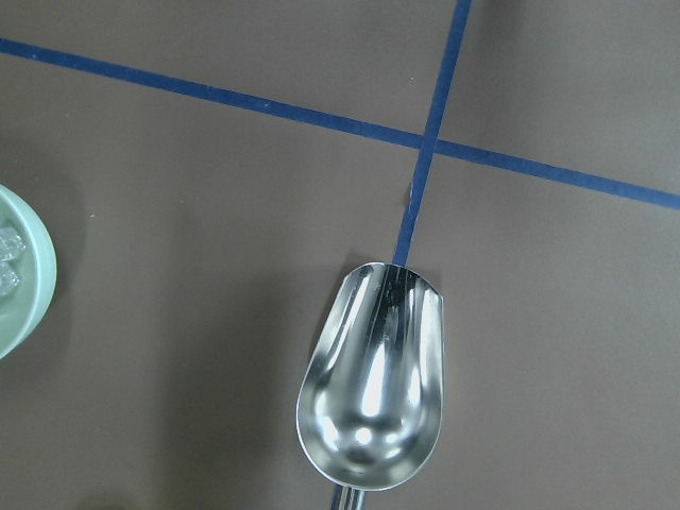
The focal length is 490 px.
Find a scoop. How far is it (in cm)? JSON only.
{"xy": [369, 398], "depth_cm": 33.3}
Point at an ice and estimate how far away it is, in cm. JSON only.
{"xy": [13, 244], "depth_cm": 35.2}
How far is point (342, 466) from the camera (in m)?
0.330
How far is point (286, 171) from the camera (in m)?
0.351
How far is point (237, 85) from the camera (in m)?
0.348
